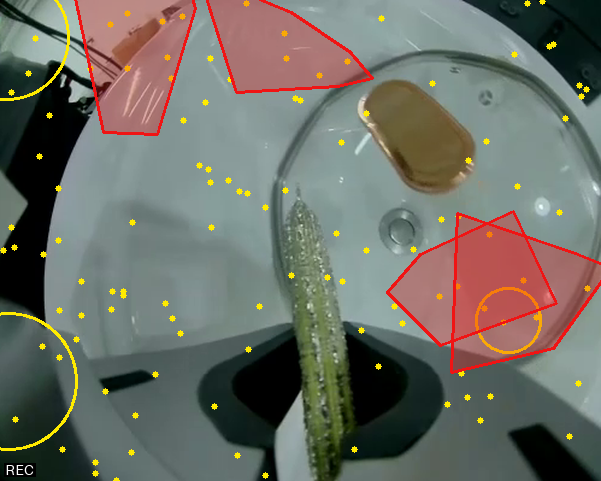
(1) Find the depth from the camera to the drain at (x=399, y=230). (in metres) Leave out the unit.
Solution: 0.210
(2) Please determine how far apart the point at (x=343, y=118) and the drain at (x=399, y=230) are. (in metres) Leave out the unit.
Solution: 0.157
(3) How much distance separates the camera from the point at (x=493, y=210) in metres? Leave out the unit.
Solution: 0.150
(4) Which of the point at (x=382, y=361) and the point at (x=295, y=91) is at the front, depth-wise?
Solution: point at (x=382, y=361)
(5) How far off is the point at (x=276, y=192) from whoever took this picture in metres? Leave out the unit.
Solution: 0.217
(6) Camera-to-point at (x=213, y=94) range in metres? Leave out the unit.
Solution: 0.181
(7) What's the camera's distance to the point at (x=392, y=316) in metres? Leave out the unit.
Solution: 0.212
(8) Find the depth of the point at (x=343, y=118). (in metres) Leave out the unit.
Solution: 0.191
